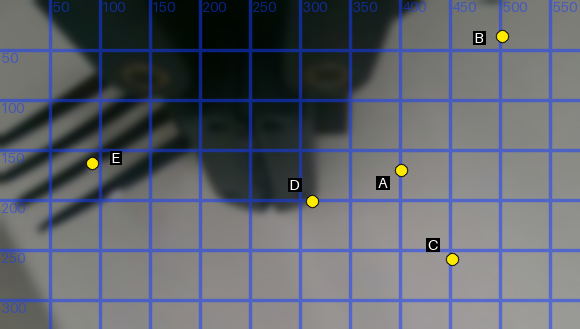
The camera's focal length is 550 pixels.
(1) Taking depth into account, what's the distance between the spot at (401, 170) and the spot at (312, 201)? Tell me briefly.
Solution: About 1.9cm.
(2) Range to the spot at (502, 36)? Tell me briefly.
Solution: Roughly 10.9cm.
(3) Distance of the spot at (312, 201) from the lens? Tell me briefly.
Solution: Roughly 11.4cm.
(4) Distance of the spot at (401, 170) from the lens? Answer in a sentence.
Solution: I'd estimate 11.2cm.
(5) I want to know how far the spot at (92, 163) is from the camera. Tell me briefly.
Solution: Around 11.6cm.
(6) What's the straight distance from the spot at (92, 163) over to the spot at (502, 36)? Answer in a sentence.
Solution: They're about 8.7cm apart.
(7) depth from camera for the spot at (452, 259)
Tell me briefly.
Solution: Roughly 11.1cm.
